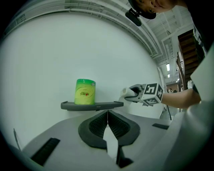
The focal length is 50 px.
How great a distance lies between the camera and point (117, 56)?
44.1 centimetres

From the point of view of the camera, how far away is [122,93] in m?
0.29

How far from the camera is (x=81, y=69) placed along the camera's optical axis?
275 mm

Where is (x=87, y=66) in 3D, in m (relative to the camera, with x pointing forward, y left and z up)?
(0.297, 0.120, 0.121)

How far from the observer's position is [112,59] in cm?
40.3

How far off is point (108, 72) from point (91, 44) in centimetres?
28.1

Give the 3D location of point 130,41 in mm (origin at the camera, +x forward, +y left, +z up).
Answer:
(750, -461, 870)

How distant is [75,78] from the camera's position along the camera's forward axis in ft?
0.83

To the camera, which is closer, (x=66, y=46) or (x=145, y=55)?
(x=66, y=46)

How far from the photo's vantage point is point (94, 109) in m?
0.18

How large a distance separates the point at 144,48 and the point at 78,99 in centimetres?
211.7

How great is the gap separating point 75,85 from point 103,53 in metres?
0.33

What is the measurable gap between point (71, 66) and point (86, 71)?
3.64 inches

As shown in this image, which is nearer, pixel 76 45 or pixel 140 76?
pixel 76 45

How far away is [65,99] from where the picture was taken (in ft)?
0.69

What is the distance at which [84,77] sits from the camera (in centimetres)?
27.6

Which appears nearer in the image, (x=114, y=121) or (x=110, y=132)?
(x=114, y=121)
